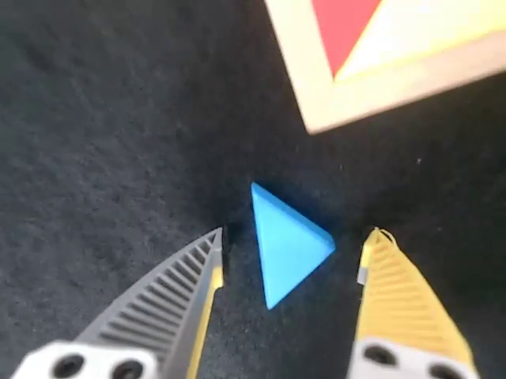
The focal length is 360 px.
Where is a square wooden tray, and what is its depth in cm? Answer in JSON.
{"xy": [379, 88], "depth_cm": 10.1}
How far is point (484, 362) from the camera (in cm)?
16.1
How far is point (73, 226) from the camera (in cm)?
12.6
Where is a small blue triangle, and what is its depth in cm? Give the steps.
Position in the image: (288, 244)
Edges: (259, 246), (332, 236)
Apparent size = √((332 − 259)² + (246 − 236)²) = 74 px
Physical size ≈ 2.6 cm
Depth = focal length × physical size ÷ apparent size = 360 × 2.6 ÷ 74 = 12.6 cm
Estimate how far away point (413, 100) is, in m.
0.10
